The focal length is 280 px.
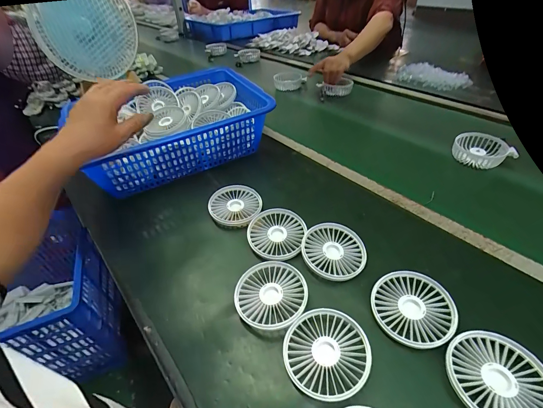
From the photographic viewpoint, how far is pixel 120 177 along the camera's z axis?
471mm

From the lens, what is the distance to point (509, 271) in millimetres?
368

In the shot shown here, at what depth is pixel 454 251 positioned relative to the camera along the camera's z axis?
39.3 cm

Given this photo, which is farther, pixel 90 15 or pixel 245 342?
pixel 90 15

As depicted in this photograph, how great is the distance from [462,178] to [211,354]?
56.2cm

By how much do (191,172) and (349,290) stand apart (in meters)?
0.362

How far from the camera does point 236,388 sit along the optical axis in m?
0.290

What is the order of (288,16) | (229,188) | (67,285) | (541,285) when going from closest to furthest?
1. (541,285)
2. (229,188)
3. (67,285)
4. (288,16)

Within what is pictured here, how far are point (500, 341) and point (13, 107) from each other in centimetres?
109.0

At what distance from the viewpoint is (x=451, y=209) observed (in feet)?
1.944

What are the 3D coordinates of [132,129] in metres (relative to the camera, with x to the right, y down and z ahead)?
(-0.183, -0.097, 0.367)

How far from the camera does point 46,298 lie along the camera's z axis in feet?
3.513

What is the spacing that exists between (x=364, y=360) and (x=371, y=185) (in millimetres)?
306

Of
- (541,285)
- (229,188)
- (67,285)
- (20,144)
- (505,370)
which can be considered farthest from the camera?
(67,285)

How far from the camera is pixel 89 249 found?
893 millimetres

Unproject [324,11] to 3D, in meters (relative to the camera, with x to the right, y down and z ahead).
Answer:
(0.259, -0.935, 1.363)

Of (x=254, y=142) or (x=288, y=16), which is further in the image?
(x=288, y=16)

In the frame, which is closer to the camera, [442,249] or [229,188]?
[442,249]

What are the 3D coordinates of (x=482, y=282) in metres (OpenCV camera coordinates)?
(0.269, 0.101, 0.357)

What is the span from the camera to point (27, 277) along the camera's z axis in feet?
3.450

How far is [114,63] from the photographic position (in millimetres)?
601

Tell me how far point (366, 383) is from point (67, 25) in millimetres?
766

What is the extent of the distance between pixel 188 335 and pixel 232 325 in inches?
2.04
